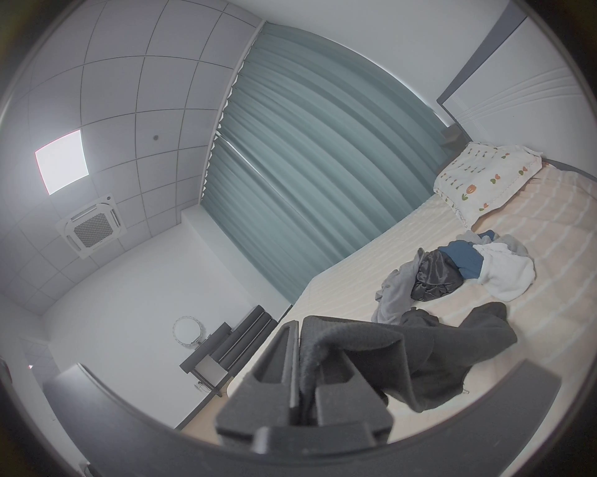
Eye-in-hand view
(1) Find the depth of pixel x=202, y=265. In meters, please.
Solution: Pixel x=202, y=265 is at a depth of 2.808 meters.
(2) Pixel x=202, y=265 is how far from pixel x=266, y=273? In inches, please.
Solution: A string stretched from pixel x=266, y=273 to pixel x=202, y=265 would measure 49.6 inches.
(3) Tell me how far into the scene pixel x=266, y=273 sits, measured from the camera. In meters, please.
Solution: Looking through the camera, pixel x=266, y=273 is about 2.968 meters away.
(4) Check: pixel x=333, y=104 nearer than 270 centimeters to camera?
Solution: Yes
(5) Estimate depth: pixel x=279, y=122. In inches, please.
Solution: The distance between the lens and pixel x=279, y=122 is 59.4 inches.
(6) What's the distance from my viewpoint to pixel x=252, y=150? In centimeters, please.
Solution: The camera sees pixel x=252, y=150 at a depth of 185.5 centimeters.
